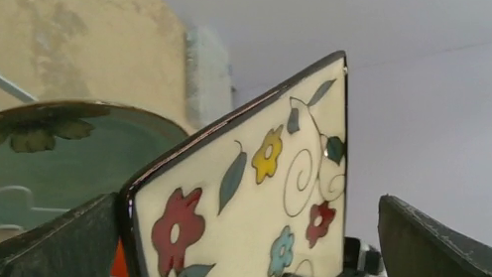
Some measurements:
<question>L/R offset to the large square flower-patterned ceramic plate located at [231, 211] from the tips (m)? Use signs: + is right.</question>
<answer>-0.013</answer>
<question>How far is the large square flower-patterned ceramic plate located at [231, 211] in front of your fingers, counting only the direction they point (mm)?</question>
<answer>39</answer>
